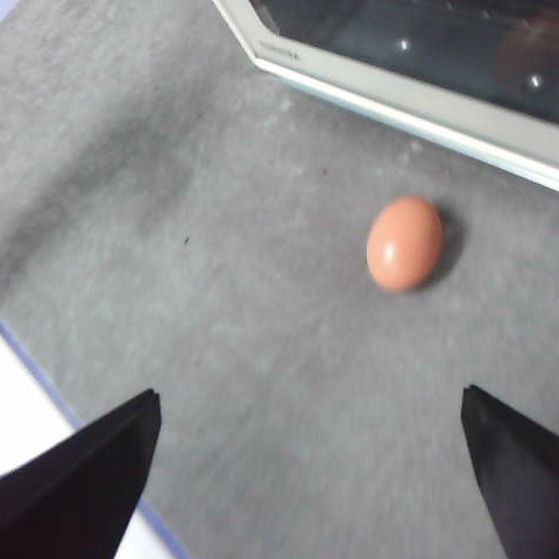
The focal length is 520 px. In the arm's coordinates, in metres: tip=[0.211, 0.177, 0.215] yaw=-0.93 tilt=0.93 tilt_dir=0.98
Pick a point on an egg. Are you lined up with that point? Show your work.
Egg: pixel (403, 245)
Where the gripper would land, going straight down: (455, 492)
Offset right in the image ≈ -0.007 m
Offset up in the image ≈ 0.130 m
Image right, in the arm's axes = (cos(yaw), sin(yaw)) = (cos(-0.93), sin(-0.93)) = (0.598, -0.802)
Image up, in the arm's axes = (-sin(yaw), cos(yaw)) = (0.802, 0.598)
Move = offset right × image right + offset up × image up = -0.007 × (0.598, -0.802) + 0.130 × (0.802, 0.598) = (0.100, 0.083) m
Target = tip + move = (0.211, 0.177) + (0.100, 0.083) = (0.311, 0.260) m
Length of the move = √(0.100² + 0.083²) = 0.130 m
Lined up (within 0.02 m)? 0.130 ≥ 0.02, so no
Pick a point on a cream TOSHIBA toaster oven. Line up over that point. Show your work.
Cream TOSHIBA toaster oven: pixel (551, 90)
Where the gripper would land, going straight down: (455, 492)
Offset right in the image ≈ 0.080 m
Offset up in the image ≈ 0.164 m
Image right, in the arm's axes = (cos(yaw), sin(yaw)) = (cos(-0.93), sin(-0.93)) = (0.598, -0.802)
Image up, in the arm's axes = (-sin(yaw), cos(yaw)) = (0.802, 0.598)
Move = offset right × image right + offset up × image up = 0.080 × (0.598, -0.802) + 0.164 × (0.802, 0.598) = (0.179, 0.034) m
Target = tip + move = (0.211, 0.177) + (0.179, 0.034) = (0.390, 0.211) m
Length of the move = √(0.179² + 0.034²) = 0.182 m
Lined up already (within 0.02 m)? 0.182 ≥ 0.02, so no
